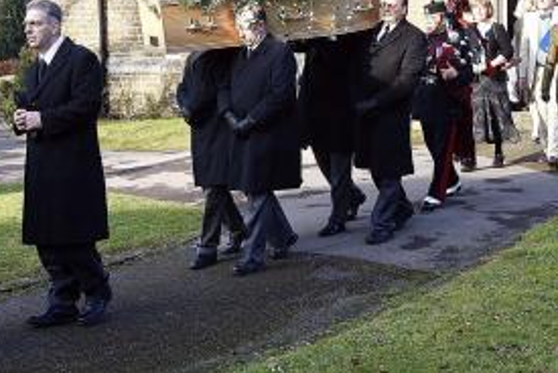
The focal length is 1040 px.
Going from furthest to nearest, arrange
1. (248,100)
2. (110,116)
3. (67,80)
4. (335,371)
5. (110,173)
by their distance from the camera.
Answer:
(110,116) > (110,173) > (248,100) > (67,80) > (335,371)

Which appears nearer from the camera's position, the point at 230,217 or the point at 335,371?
the point at 335,371

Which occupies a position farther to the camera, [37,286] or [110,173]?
[110,173]

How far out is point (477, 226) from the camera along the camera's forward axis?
9.53 meters

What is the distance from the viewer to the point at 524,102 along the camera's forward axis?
13733 millimetres

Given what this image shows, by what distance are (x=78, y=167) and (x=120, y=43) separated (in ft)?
52.1

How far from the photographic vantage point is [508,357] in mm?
5679

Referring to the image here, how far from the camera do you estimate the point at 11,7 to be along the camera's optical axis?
4690 cm

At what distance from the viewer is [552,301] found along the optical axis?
6.68 metres

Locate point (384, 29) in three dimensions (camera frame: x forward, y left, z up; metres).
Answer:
(9.30, -0.95, 1.42)

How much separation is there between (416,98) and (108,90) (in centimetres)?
1312

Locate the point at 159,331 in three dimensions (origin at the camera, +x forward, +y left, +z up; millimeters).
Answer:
(6815, 771, -930)

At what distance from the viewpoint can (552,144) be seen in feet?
40.2

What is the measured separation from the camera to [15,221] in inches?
440

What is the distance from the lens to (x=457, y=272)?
7953mm

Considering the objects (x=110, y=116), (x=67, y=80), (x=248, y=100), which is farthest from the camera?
(x=110, y=116)

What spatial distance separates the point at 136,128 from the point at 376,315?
45.3 feet

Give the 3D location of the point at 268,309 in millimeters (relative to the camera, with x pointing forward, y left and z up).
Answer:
(7179, 68, -831)

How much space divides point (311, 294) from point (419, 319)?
1.16m

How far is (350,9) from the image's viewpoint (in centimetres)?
835

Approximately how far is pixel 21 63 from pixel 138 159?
829cm

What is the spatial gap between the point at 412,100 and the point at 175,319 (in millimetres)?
3904

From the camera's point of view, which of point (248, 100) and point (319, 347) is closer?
point (319, 347)
